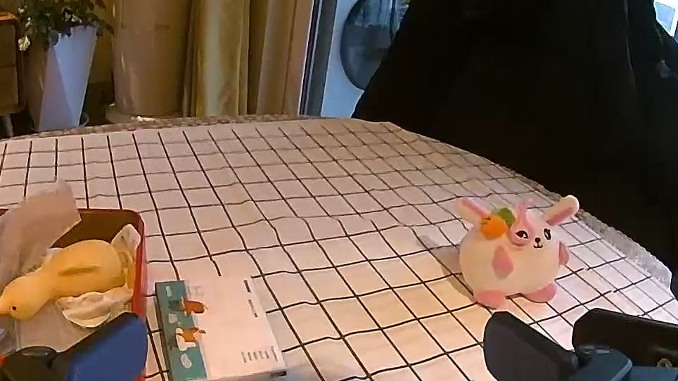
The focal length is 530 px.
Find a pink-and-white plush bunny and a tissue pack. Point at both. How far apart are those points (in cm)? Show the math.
Pink-and-white plush bunny: at (515, 254), depth ≈ 46.1 cm
Tissue pack: at (220, 335), depth ≈ 38.0 cm
Gap in the image plane ≈ 25.9 cm
Depth gap = 46.1 - 38.0 = 8.1 cm
Distance = sqrt(gap in the image plane^2 + depth gap^2) = sqrt(25.9^2 + 8.1^2) = 27.1 cm
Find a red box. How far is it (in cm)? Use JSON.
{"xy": [137, 258], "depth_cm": 38.8}
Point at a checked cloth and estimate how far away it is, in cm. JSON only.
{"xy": [294, 188], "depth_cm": 65.7}
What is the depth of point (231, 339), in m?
0.380
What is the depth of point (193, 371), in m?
0.346
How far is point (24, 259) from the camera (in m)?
0.329
